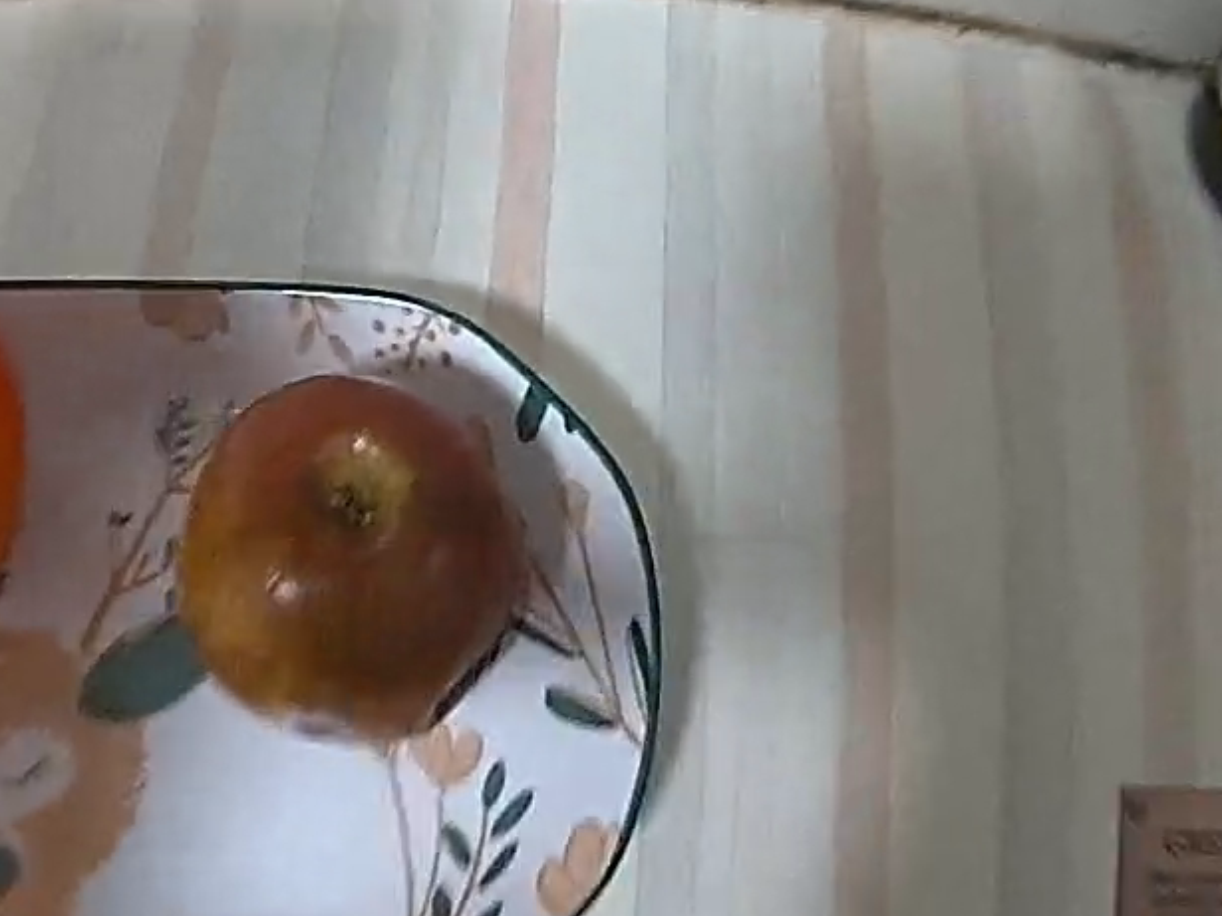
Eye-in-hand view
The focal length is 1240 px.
1. To remove the apple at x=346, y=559 from the shot by discarding one half, right or left, which half goes?
left
2. If you kept only the pixel columns with index above width / 2, would the apple still be visible?
no
3. If you stood in front of the camera looking at it, would the floral plate at x=169, y=881 be on your right?
yes
